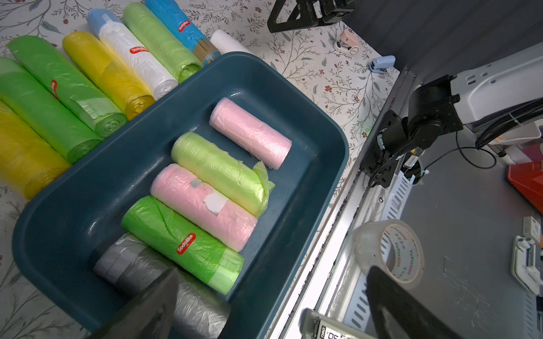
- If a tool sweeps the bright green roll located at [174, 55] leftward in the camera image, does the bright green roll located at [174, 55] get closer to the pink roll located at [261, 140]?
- no
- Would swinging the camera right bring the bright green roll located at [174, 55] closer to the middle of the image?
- no
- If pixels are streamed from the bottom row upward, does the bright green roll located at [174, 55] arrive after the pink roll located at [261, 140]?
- yes
